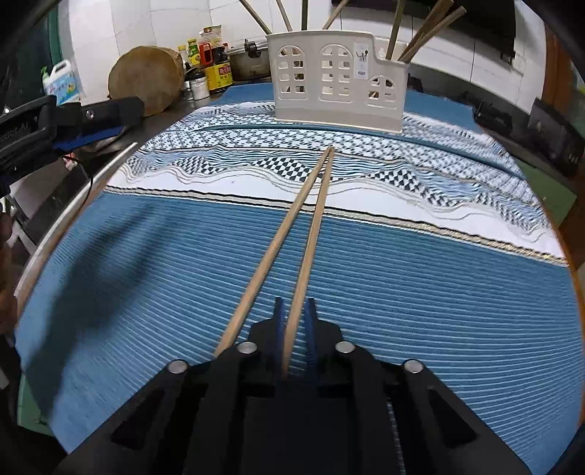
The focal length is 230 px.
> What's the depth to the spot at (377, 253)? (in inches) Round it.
6
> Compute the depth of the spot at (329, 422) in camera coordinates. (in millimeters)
88
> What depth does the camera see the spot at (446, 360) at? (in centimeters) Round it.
10
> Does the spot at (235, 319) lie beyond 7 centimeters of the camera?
yes
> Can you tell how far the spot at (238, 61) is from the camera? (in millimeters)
683
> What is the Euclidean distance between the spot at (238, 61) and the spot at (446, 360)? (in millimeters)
1077
